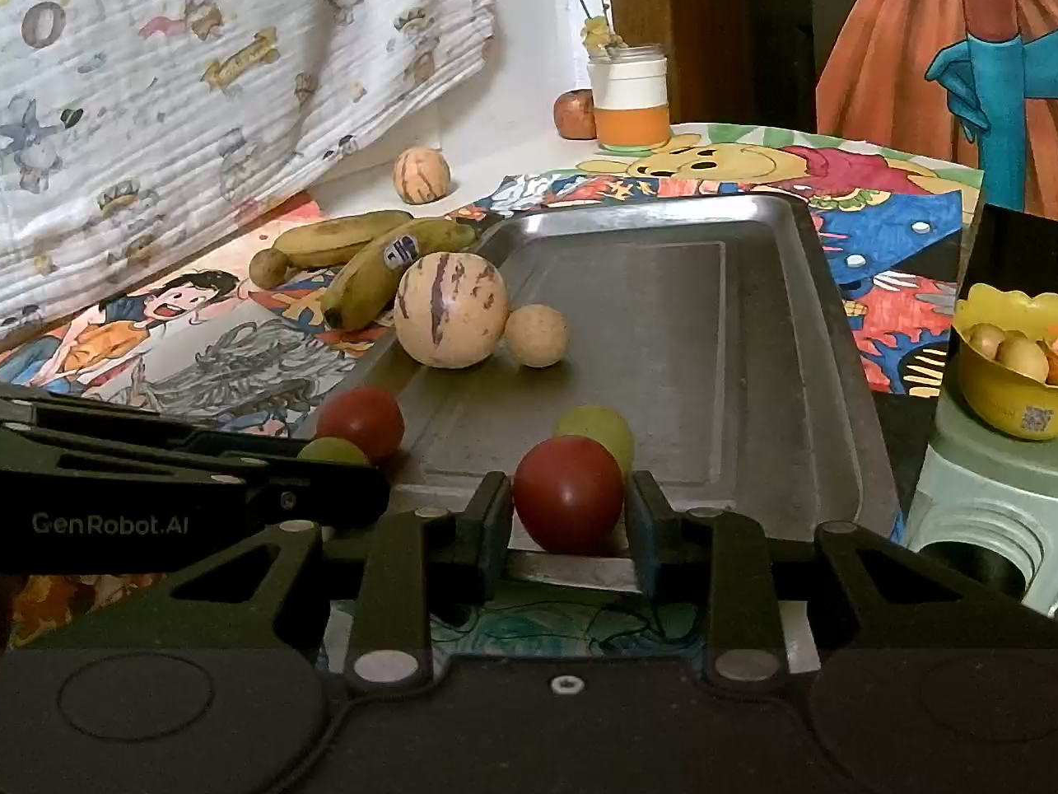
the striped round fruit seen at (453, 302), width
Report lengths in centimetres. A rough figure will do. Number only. 5
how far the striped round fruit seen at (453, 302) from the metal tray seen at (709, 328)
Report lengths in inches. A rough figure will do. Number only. 4
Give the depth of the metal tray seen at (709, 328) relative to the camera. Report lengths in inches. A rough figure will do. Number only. 11
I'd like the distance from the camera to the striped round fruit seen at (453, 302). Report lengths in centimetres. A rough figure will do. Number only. 25
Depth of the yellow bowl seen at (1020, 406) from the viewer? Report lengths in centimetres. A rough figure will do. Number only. 48
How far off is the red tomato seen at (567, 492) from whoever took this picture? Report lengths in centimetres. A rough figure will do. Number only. 14
